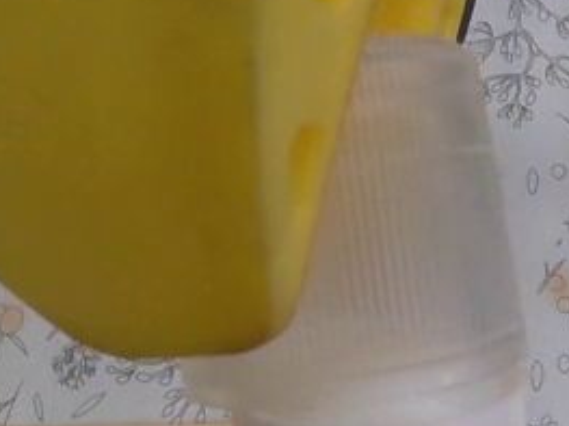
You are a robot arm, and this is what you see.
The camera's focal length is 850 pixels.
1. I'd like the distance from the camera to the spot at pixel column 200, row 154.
1.8in
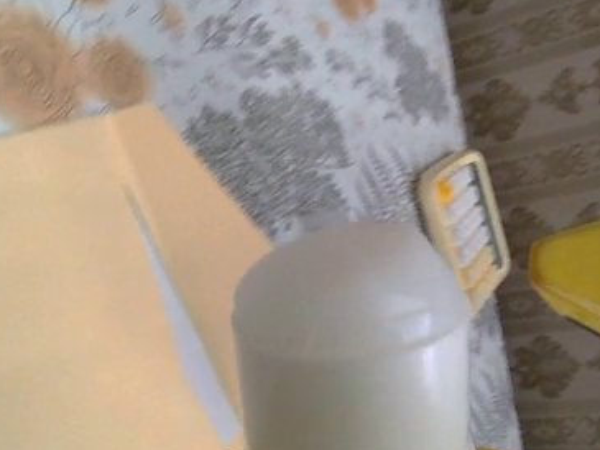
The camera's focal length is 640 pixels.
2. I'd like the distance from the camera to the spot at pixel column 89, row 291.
9.5in
